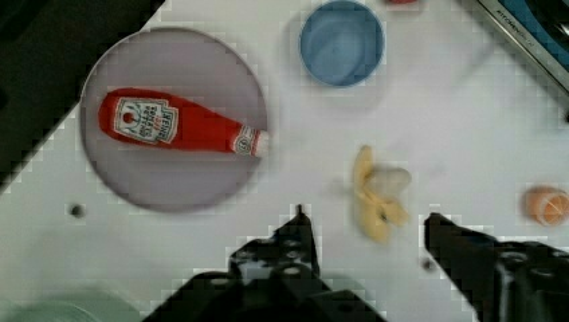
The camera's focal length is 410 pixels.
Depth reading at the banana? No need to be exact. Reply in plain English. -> Close to 55cm.
